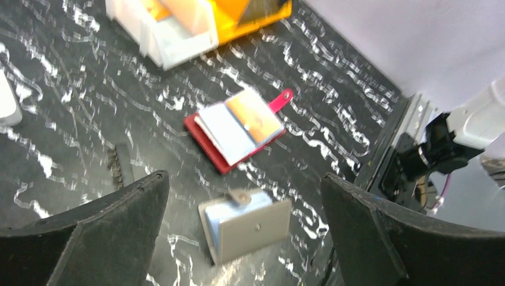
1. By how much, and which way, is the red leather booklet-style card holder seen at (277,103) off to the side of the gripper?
2.3 in to the right.
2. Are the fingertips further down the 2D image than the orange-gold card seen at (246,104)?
Yes.
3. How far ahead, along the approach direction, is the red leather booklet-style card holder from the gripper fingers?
11.3 in.
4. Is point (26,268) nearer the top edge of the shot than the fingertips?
No.
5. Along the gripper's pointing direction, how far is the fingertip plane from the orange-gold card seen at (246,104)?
9.7 in.
